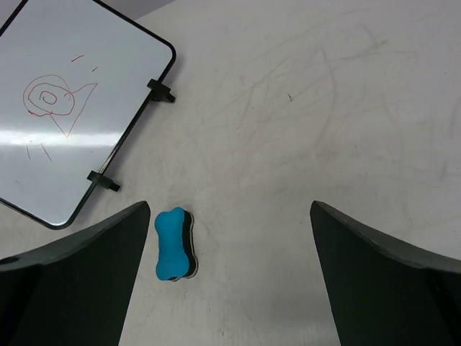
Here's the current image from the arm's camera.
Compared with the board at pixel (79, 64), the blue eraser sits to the right in the photo.
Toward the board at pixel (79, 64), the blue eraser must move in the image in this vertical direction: up.
